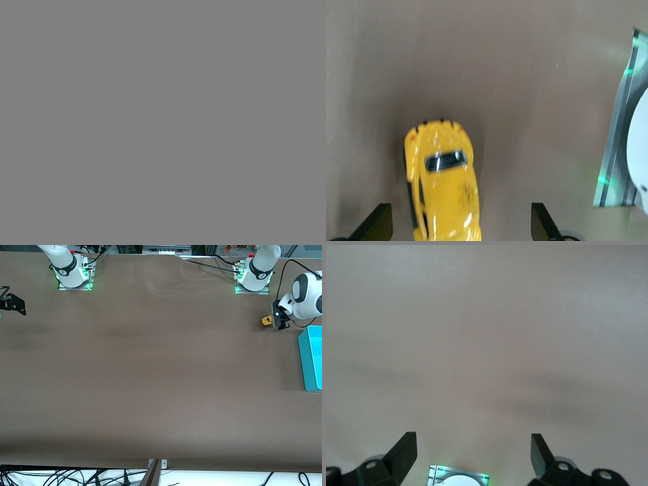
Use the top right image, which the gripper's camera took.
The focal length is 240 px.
> As seen in the photo, which lies farther from the camera: the yellow beetle car near (442, 192) or pixel (527, 109)?
Pixel (527, 109) is the farther one.
> Kindly provide the distance between the yellow beetle car near (442, 192) and pixel (427, 111).
Approximately 5.6 centimetres.
> Say which is nearer to the lens: pixel (521, 145) or pixel (442, 67).
Looks like pixel (442, 67).
> Work out which of pixel (427, 111) and pixel (589, 93) is closer to the camera.
It looks like pixel (427, 111) is nearer.
> Could you estimate how far pixel (424, 207) is from the camera?
Somewhere near 13.7 centimetres.
> Does pixel (555, 98) sit beyond the 30 centimetres mark from the camera? Yes or no?
No
